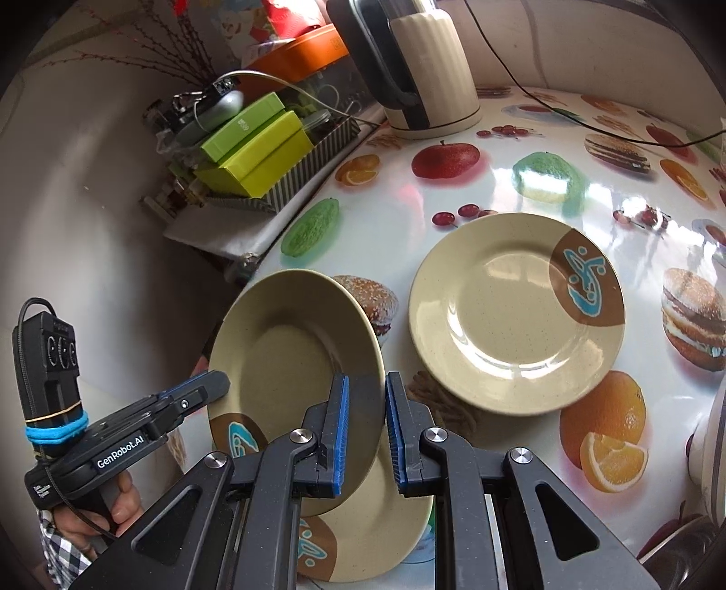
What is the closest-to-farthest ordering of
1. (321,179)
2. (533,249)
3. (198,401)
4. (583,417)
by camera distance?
(583,417), (198,401), (533,249), (321,179)

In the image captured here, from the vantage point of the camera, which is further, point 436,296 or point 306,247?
point 306,247

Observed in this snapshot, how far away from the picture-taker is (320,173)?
1.338ft

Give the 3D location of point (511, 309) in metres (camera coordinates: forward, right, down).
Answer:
(0.166, 0.098, 0.001)

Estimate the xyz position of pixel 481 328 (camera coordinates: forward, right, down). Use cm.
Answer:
(16.9, 7.7, 1.3)

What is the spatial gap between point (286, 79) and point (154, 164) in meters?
0.655

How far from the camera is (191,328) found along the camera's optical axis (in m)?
0.959

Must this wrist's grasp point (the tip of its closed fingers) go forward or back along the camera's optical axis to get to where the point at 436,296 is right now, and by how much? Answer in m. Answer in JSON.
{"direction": "forward", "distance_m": 0.057}

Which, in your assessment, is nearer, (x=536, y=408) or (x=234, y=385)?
(x=536, y=408)

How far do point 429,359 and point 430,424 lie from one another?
0.079 meters

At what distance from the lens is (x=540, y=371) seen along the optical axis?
13.7 centimetres

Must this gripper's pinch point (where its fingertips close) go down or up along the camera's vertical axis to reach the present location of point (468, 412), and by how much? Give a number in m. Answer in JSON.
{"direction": "down", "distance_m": 0.027}

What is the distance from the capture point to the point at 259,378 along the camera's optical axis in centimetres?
17.1

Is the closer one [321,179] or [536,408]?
[536,408]

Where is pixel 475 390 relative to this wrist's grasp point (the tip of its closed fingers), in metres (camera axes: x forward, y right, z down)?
(0.013, 0.062, 0.010)

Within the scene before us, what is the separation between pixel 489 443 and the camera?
0.138 meters

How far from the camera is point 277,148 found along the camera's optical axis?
0.375 meters

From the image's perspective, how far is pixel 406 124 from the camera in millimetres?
316

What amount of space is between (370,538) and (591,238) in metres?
0.269

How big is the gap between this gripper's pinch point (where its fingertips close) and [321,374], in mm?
31

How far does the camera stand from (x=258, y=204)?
38.8 cm

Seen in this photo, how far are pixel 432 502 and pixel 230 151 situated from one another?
495mm

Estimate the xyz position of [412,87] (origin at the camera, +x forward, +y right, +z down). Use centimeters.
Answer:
(25.8, 6.1, -26.9)

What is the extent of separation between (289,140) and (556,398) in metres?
0.472

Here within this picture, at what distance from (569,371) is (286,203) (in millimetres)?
401

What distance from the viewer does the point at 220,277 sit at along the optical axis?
0.996 meters

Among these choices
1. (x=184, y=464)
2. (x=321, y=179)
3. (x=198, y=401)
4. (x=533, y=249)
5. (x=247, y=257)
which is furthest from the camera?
(x=321, y=179)
